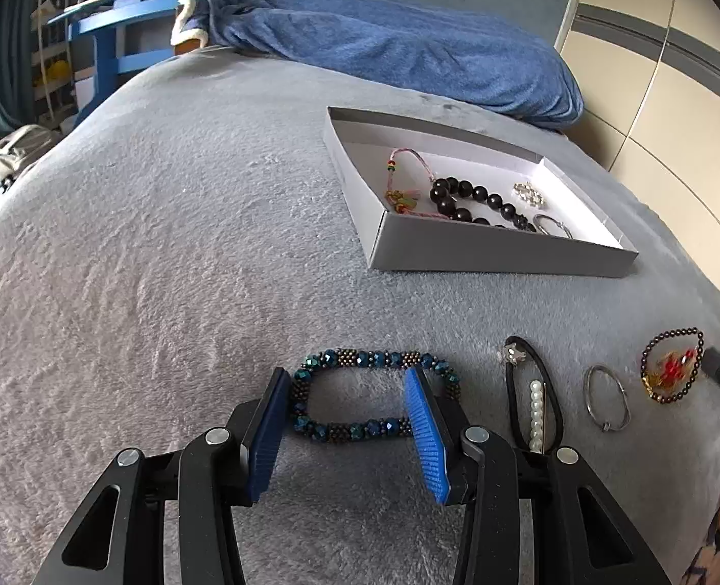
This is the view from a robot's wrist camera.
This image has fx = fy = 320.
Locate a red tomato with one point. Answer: I can't see the red tomato here.
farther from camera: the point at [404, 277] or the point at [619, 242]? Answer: the point at [619, 242]
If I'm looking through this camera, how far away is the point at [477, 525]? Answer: 4.7 cm
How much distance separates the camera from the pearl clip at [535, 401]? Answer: 12.9 cm
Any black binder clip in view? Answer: no
